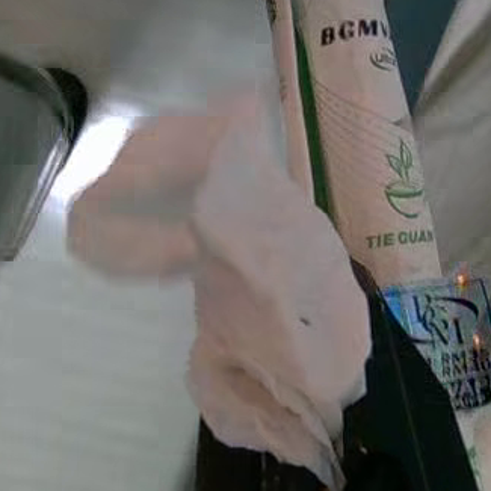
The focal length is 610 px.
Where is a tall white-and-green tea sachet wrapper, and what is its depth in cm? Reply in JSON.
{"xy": [351, 147], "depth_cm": 12.6}
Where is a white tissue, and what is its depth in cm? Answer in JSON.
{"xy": [277, 272], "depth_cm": 6.9}
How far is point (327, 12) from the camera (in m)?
0.142
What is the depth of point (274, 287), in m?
0.068
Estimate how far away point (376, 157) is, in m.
0.125
